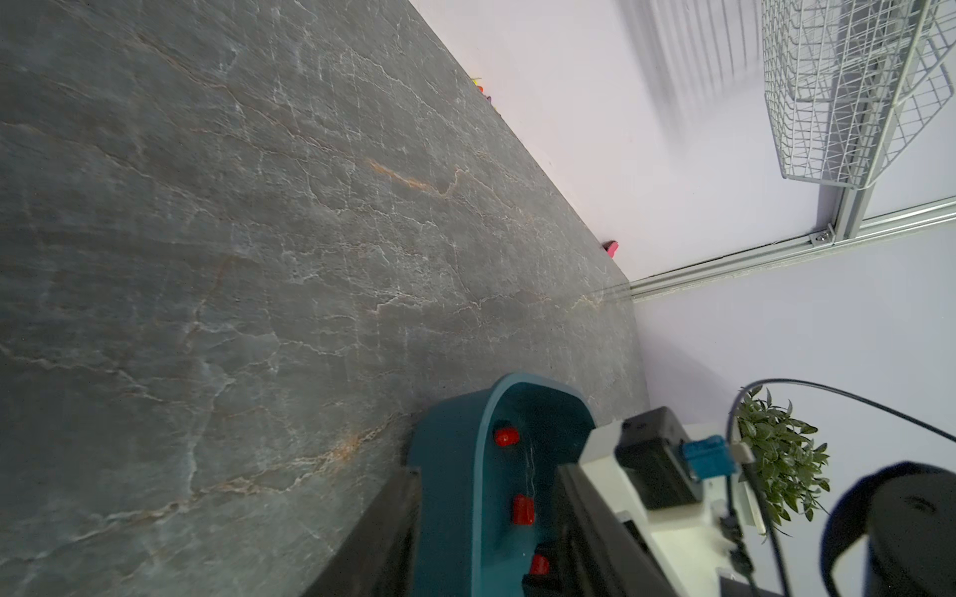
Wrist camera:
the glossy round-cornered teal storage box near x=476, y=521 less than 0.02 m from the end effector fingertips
No
